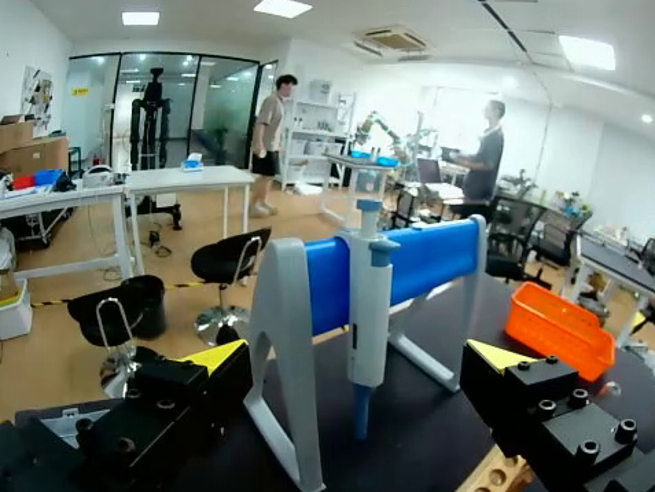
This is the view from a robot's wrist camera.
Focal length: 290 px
[request] Estimate the camera's range to the pipette at (365, 320). Report lengths in meters.
[reply] 0.2 meters
[request] Let me know the depth of the surface at (457, 421). Report lengths in meters.
[reply] 0.3 meters
[request] The surface at (124, 246): less than 2.1 meters from camera?
[reply] yes
[request] Please tell me the depth of the surface at (338, 441) as seen from the camera. Report lengths in meters.
[reply] 0.3 meters
[request] Along the viewing direction, how far away is the surface at (559, 153)? Report lengths in meters.
[reply] 3.6 meters
[request] The surface at (202, 210) is how far from the camera? Report lengths in meters.
[reply] 3.2 meters
[request] Compute the depth of the surface at (300, 2) in camera coordinates. Report lengths in meters.
[reply] 2.5 meters
[request] Can you estimate how far the pipette at (365, 320) is from the surface at (445, 36)? Report lengths in meters.
[reply] 4.0 meters
